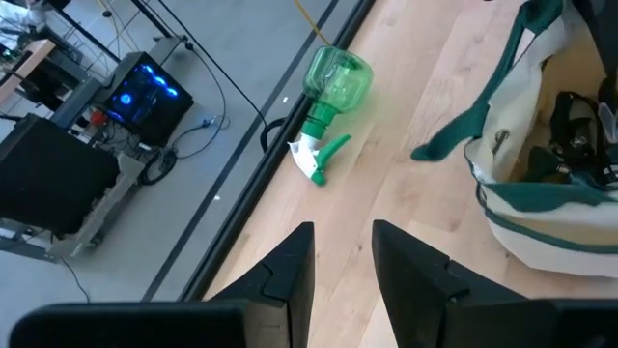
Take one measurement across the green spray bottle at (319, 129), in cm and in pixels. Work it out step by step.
Physical size ≈ 16.3 cm
Endpoints: (303, 173), (348, 52)
Size in the image = √((348 - 303)² + (173 - 52)²) = 129 px
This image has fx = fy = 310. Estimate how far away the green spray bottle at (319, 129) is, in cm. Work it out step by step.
Distance = focal length · physical size / size in the image = 310 · 16.3 / 129 = 39.2 cm
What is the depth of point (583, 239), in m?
0.204
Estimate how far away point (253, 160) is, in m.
1.781
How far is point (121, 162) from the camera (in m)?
2.019
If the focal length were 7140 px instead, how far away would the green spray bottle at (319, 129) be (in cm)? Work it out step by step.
Distance = focal length · physical size / size in the image = 7140 · 16.3 / 129 = 902.2 cm
